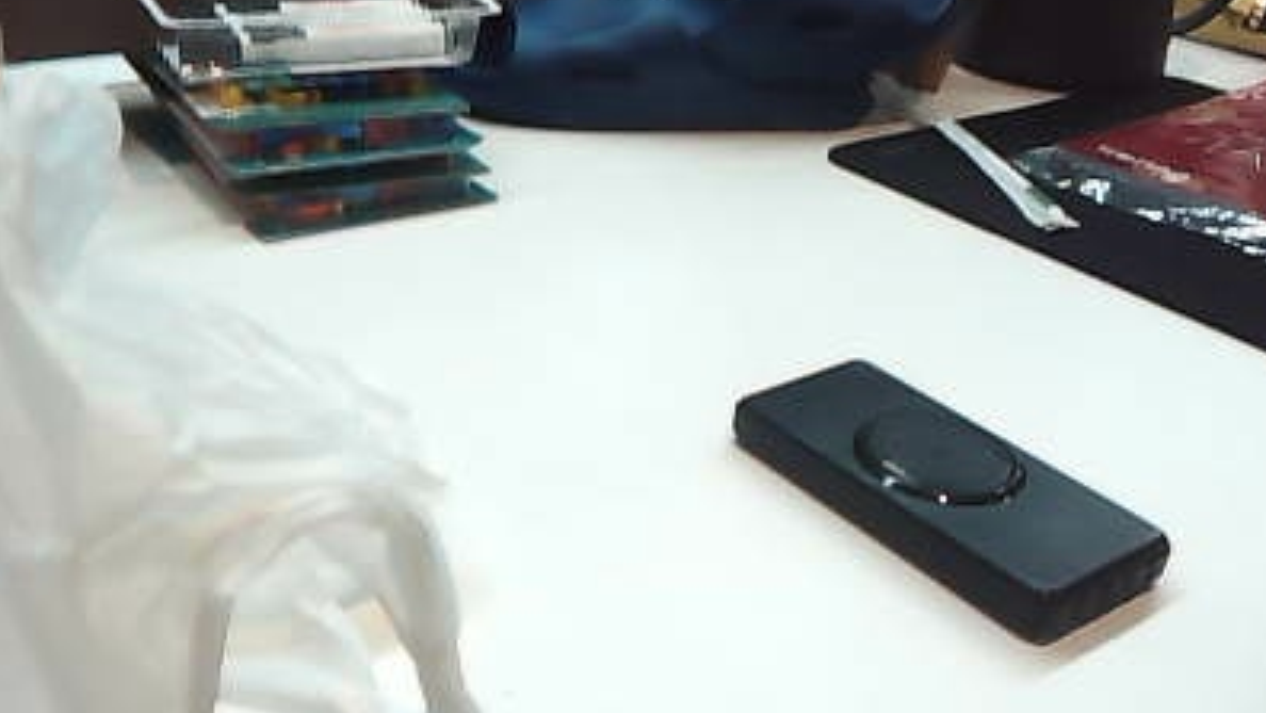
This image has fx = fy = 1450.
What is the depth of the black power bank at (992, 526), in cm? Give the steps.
Actual size ≈ 14.0 cm
Opposite edges: (762, 393), (1119, 600)
Size in the image = √((1119 - 762)² + (600 - 393)²) = 413 px
Distance from the camera = focal length · actual size / size in the image = 1450 · 14.0 / 413 = 49.2 cm
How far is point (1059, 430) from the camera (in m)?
0.56
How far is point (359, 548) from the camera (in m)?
0.26
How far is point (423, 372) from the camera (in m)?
0.56
